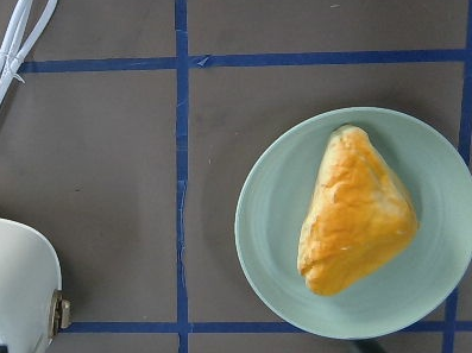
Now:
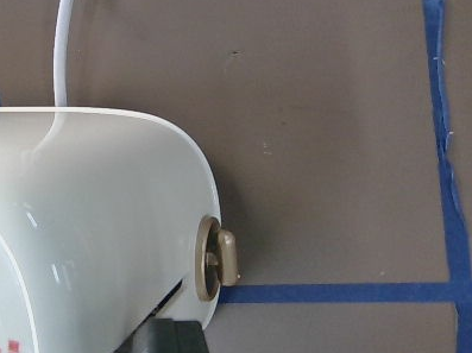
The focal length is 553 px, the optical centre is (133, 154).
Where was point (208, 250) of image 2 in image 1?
[55, 310]
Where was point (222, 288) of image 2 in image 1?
[59, 328]
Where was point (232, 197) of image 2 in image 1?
[68, 272]
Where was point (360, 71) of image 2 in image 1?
[143, 211]
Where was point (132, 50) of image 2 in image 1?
[14, 179]
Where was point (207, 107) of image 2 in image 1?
[58, 219]
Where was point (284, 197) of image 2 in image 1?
[97, 274]
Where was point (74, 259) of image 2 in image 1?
[3, 337]
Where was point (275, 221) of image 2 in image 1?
[91, 287]
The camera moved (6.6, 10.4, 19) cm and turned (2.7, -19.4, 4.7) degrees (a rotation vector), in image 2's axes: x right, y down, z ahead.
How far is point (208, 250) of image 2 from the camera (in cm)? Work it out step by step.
Same point in image 1: (55, 310)
Lens distortion: small
Corrected for the turn = (55, 310) rotated by (-2.7, 19.4, -4.7) degrees = (259, 339)
Parallax in y = 339 - 250 = 89 px
Pixels from centre = 339 - 154 = 185 px
Depth = (focal length × move down - pixels from centre × move ahead) / parallax = (553 × 10.4 - 185 × 19) / 89 = (5751.2 - 3515) / 89 = 2236.2 / 89 = 25.1 cm
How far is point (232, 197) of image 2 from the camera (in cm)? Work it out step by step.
Same point in image 1: (68, 272)
Lens distortion: small
Corrected for the turn = (68, 272) rotated by (-2.7, 19.4, -4.7) degrees = (269, 300)
Parallax in y = 300 - 197 = 103 px
Pixels from centre = 300 - 154 = 146 px
Depth = (focal length × move down - pixels from centre × move ahead) / parallax = (553 × 10.4 - 146 × 19) / 103 = (5751.2 - 2774) / 103 = 2977.2 / 103 = 28.9 cm
